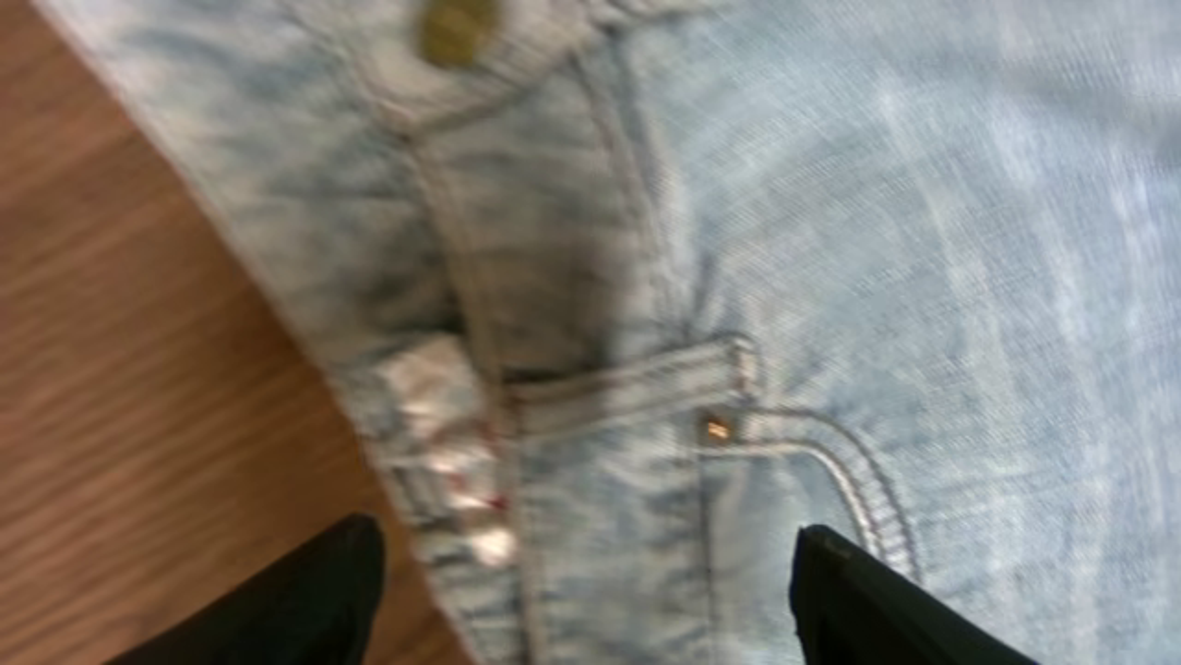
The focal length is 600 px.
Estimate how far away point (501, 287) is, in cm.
13.2
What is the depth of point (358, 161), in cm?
12.4
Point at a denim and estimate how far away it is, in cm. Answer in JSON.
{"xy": [788, 220], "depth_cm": 13.3}
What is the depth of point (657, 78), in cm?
12.4
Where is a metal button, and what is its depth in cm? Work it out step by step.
Position in the image: (445, 30)
Edge pixels: (421, 34), (493, 34)
Apparent size = 493 − 421 = 72 px
Physical size ≈ 1.4 cm
Depth = focal length × physical size ÷ apparent size = 600 × 1.4 ÷ 72 = 11.7 cm
